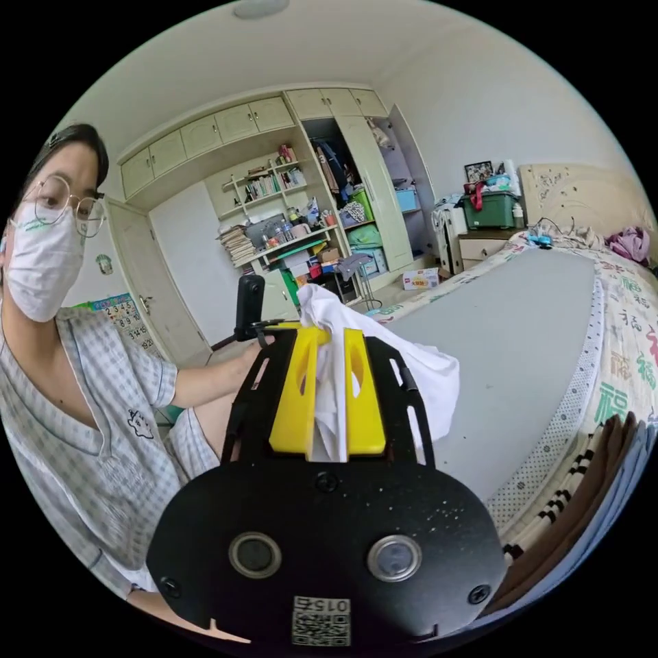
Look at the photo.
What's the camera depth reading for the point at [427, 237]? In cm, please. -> 314 cm
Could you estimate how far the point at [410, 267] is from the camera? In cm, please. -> 322 cm
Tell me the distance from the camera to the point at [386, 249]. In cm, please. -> 297 cm
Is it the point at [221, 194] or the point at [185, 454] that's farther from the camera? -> the point at [221, 194]
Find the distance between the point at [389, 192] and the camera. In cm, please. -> 258 cm
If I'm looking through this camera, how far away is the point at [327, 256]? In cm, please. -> 287 cm
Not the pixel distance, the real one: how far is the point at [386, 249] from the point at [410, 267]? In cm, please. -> 61 cm
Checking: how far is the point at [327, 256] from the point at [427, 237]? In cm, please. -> 201 cm
